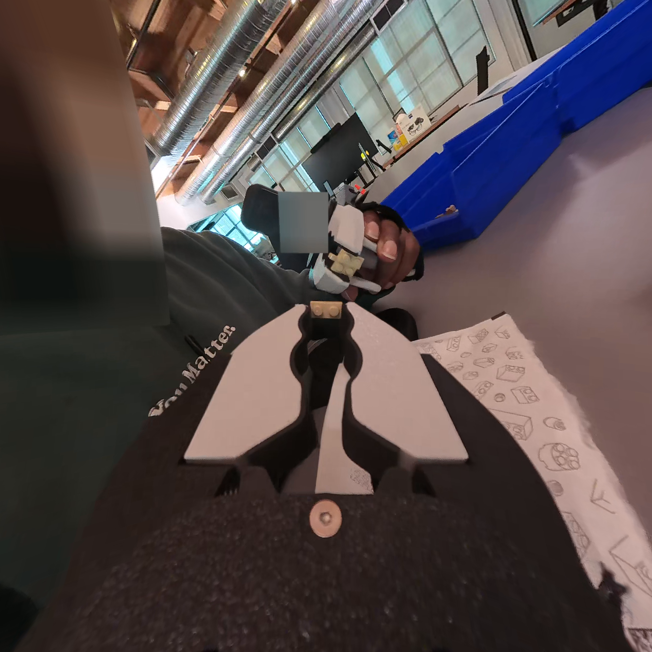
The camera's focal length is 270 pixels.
Is the small tan two-stud plate near (326,310) out past 0.2 m from the camera?
Answer:
No
how far the small tan two-stud plate near (326,310) from the spot at pixel (196,42)
Answer in m.
Answer:
4.93 m
What's the depth of the spot at pixel (513,29) in this frame in m?
Answer:
4.74 m
